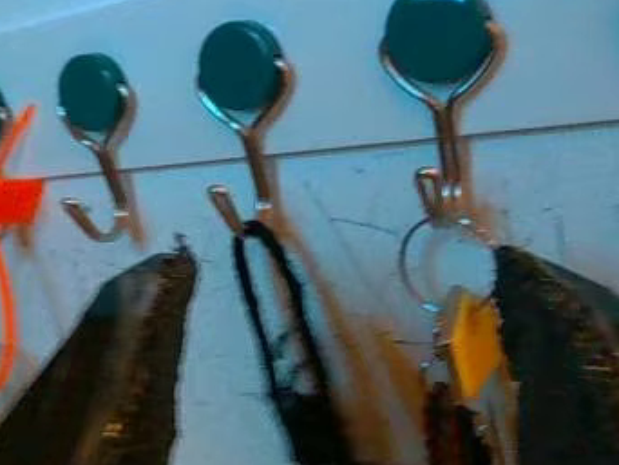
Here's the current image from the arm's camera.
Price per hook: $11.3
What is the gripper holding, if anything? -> The gripper doesn't seem to be holding anything; its dark jaws are apart, with the right one close to the key ring.
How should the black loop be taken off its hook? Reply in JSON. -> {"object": "black loop", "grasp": "pinch the cord below the hook", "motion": "lift up until it clears the hook tip, then pull away", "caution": "avoid pulling the hook off its mount"}
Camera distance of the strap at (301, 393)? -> The camera is separated from the strap at (301, 393) by 166 mm.
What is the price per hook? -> $11.3
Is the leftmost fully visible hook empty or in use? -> It is empty, with nothing hanging from it.
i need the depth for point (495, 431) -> Relative to the camera, point (495, 431) sits at a depth of 146 mm.
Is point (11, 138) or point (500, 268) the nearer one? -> Of point (500, 268) and point (11, 138), the one nearer the lens is point (500, 268).
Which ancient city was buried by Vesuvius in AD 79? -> Pompeii
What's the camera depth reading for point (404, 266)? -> The camera sees point (404, 266) at a depth of 148 mm.
